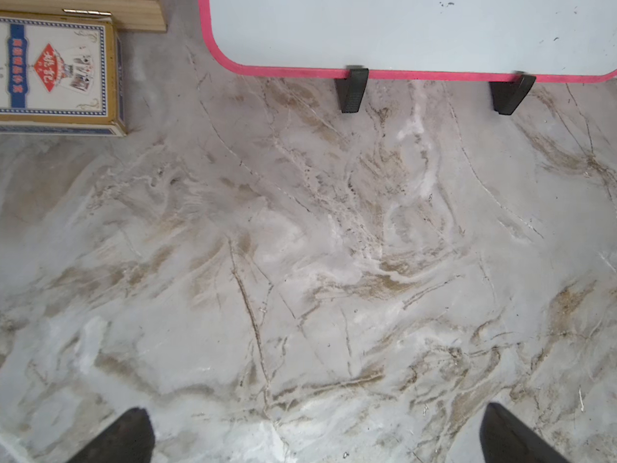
**Checking: how far is the card box at pixel (23, 70) from my camera right now?**
187 mm

**How far does the camera sit from point (115, 319)?**
199 mm

**Is point (103, 270) more than 320 mm from where the picture was taken? Reply YES or NO.**
NO

